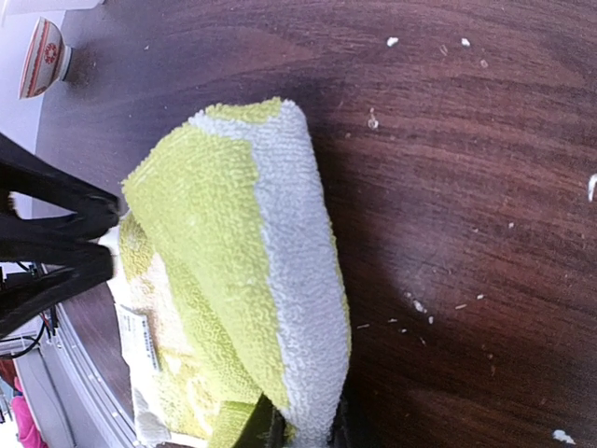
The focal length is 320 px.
If the gripper moves left in the camera's view, relative to the white care label at <135, 340> is it heading away from it or toward it?
toward it
To set a cup down right next to the white care label at <135, 340>, which side of the image should it go on, left or right?
left
